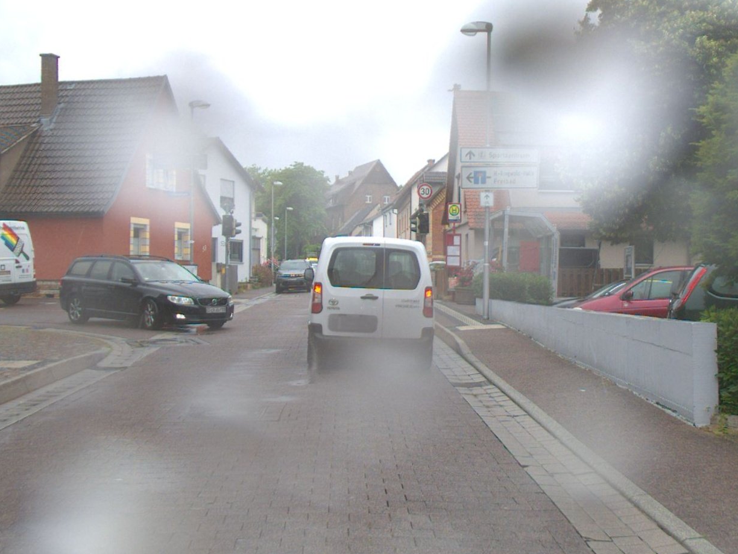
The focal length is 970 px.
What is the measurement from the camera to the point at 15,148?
3672 cm

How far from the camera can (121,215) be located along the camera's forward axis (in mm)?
35035

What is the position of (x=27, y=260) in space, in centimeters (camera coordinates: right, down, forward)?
(-1055, -49, 3107)

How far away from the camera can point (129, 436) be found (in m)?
8.51

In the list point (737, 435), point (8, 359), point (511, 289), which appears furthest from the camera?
point (511, 289)

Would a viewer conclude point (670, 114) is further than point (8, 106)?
No

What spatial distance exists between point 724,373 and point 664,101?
1627 cm

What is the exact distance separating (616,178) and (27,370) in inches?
647

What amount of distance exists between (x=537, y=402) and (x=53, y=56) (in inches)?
1273

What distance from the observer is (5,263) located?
99.1ft

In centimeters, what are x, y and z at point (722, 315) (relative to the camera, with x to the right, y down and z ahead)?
(327, 34, 883)

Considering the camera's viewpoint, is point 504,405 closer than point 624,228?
Yes

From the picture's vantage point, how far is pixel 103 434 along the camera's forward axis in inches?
337

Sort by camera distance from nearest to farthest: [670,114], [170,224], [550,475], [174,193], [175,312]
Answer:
1. [550,475]
2. [175,312]
3. [670,114]
4. [174,193]
5. [170,224]

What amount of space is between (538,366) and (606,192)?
489 inches

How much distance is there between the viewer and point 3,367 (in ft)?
39.4

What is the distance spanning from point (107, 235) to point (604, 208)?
58.3 ft

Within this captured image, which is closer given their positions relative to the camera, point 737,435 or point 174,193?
point 737,435

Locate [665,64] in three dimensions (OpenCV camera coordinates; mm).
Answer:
(7181, -4916, 23093)

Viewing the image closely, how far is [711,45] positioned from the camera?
22592 mm

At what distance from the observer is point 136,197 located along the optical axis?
1411 inches

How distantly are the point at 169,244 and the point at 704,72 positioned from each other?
72.4 ft

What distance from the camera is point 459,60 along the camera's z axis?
2115 cm
